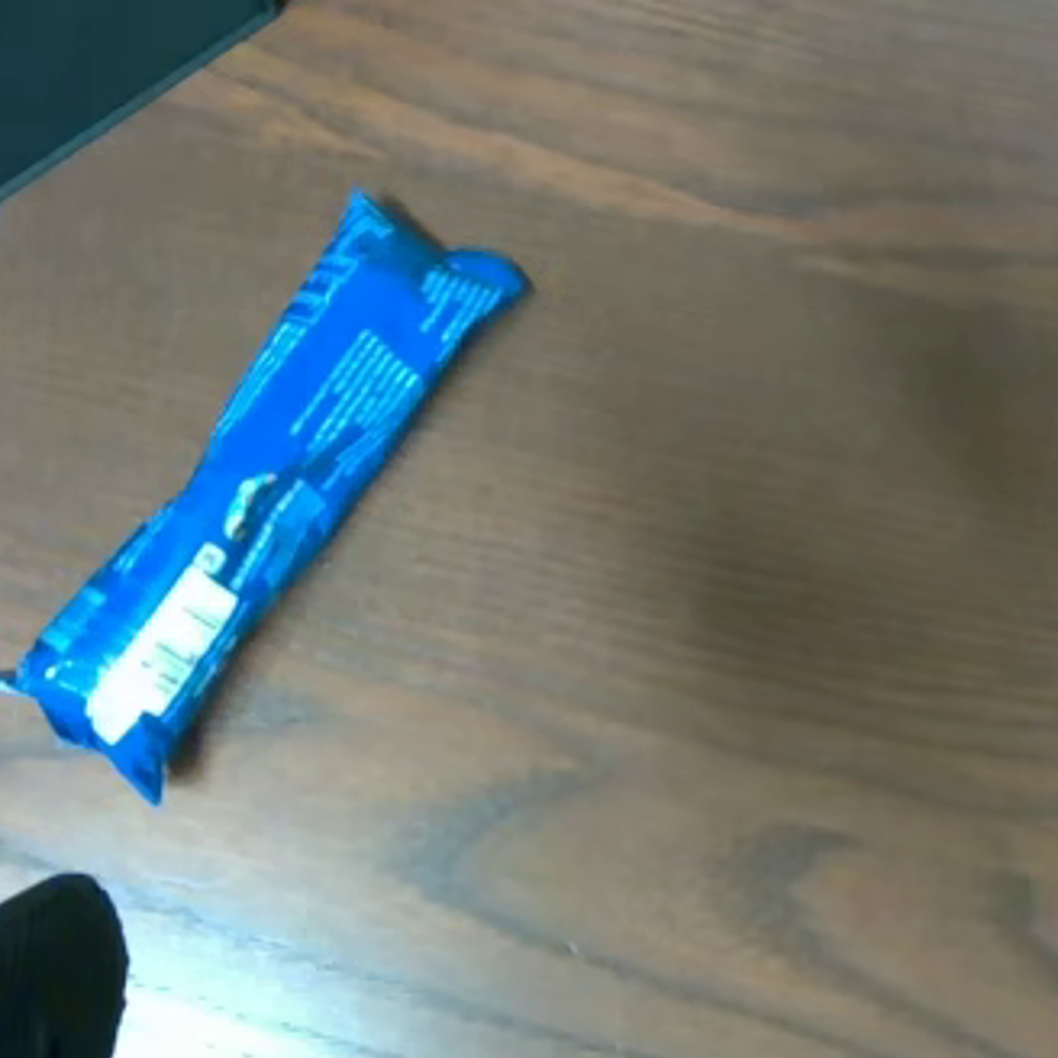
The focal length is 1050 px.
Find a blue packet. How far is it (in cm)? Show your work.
Position in the image: (117, 672)
Endpoints: (66, 738), (426, 239)
Apparent size = √((426 − 66)² + (738 − 239)²) = 615 px
Real size ≈ 16.7 cm
Depth = focal length × real size / apparent size = 1050 × 16.7 / 615 = 28.5 cm
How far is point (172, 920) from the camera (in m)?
0.29
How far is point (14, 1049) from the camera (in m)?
0.08
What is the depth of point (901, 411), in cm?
34.2
